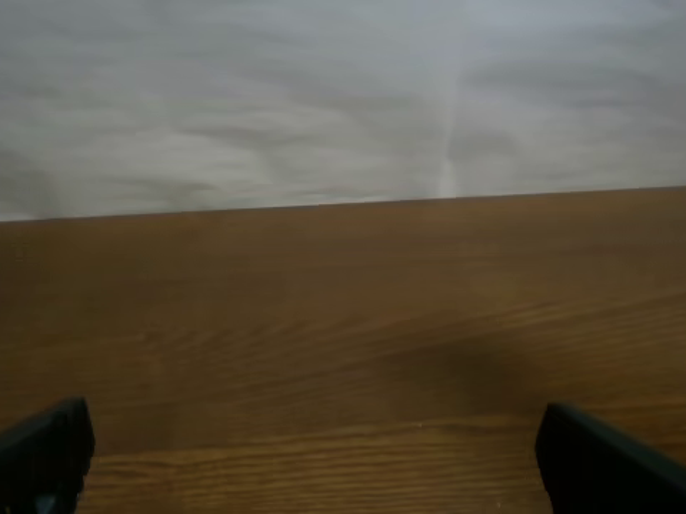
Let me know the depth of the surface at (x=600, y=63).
0.626 meters
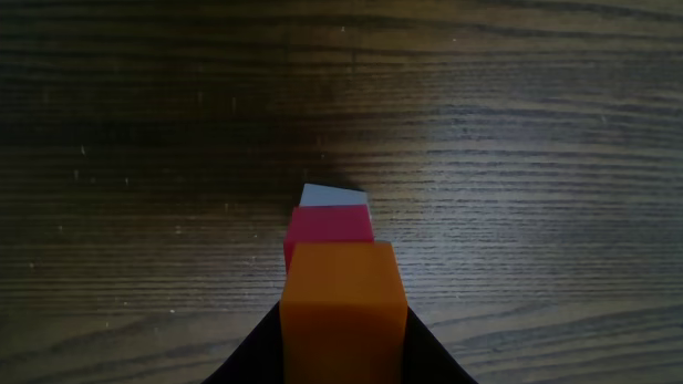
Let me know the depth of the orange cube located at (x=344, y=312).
0.078 meters
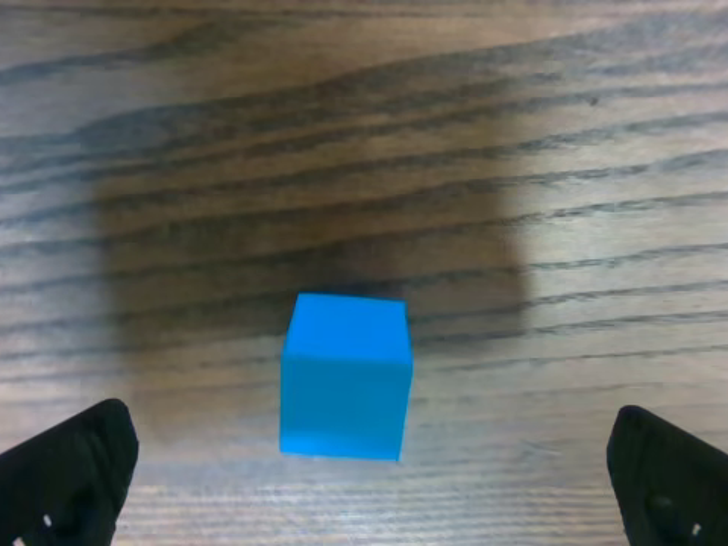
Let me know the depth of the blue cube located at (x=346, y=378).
0.096 meters
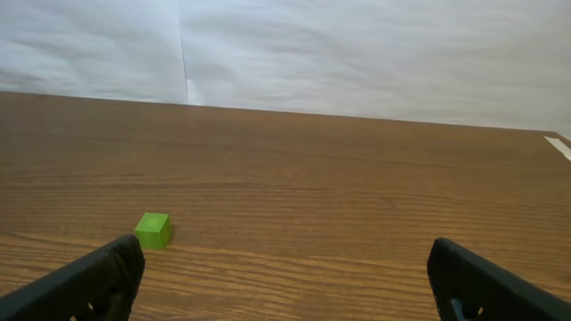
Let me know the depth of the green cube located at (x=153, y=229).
0.301 meters
